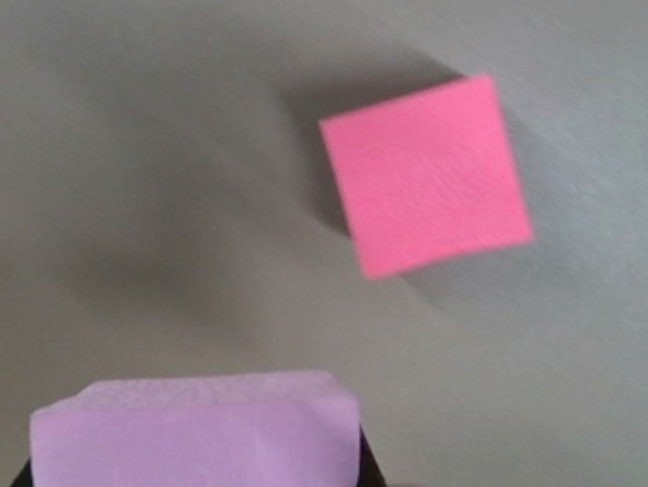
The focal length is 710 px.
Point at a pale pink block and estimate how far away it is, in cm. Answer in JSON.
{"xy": [422, 162], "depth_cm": 24.4}
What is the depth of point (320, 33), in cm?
30.4
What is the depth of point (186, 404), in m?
0.123
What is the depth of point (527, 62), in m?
0.289
